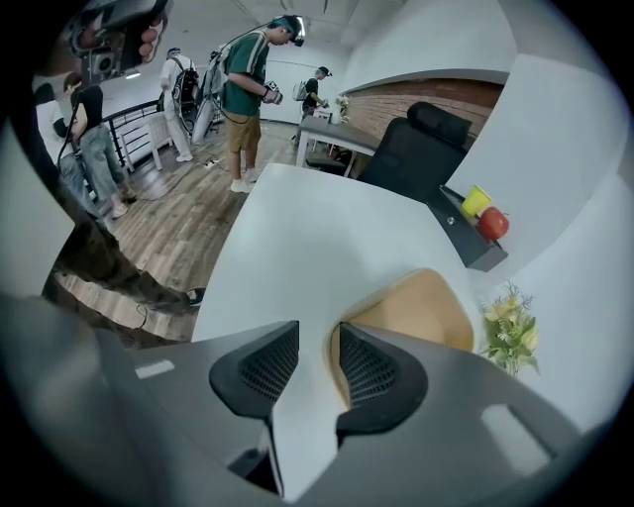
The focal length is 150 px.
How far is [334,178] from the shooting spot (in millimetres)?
327

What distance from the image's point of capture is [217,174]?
1.570 metres

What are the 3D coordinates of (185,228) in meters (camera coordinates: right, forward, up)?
(-1.124, 1.005, 0.199)

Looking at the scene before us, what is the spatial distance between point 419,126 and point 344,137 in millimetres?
495

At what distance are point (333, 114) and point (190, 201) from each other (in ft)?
5.697

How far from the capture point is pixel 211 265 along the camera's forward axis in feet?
2.959

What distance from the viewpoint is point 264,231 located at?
0.192m

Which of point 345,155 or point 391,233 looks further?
point 345,155

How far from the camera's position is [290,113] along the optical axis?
3.499 m

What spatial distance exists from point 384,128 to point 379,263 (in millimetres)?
1872

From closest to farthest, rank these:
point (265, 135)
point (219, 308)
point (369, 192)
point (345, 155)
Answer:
point (219, 308)
point (369, 192)
point (345, 155)
point (265, 135)

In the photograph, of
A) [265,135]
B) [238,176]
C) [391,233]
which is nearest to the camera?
[391,233]

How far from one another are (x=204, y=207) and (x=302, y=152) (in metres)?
1.040

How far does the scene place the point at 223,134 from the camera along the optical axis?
2.681 m

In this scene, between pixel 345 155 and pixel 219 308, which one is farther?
pixel 345 155

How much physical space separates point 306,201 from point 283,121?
17.603 ft

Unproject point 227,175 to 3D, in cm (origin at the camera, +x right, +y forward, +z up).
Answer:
(-116.4, 160.0, 96.5)

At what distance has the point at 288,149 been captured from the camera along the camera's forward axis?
255.4 cm

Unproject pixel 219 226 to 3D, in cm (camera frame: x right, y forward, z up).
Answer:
(-84.2, 111.6, 21.7)

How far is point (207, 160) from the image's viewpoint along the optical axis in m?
1.746

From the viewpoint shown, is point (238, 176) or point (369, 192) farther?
point (238, 176)

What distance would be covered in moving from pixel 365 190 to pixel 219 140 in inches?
147.67

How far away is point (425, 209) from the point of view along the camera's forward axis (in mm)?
388
